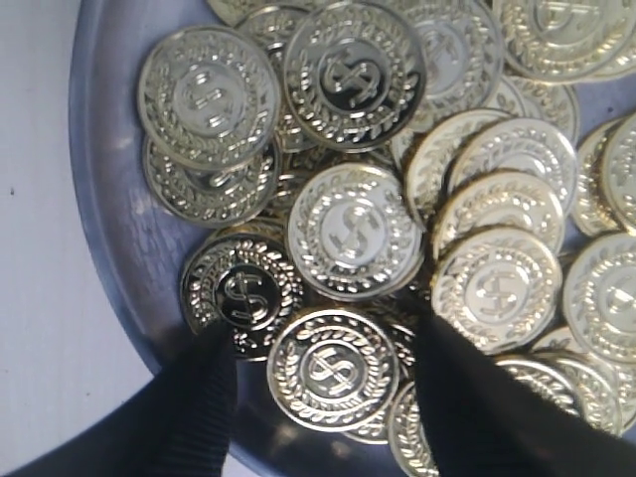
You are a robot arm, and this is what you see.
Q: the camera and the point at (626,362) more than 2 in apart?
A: Yes
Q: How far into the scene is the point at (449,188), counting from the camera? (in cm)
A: 11.7 cm
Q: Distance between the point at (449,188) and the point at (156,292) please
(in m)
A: 0.078 m
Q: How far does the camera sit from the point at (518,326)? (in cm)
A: 12.3 cm
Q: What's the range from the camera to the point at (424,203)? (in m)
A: 0.119 m
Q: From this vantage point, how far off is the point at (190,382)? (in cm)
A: 8.8 cm
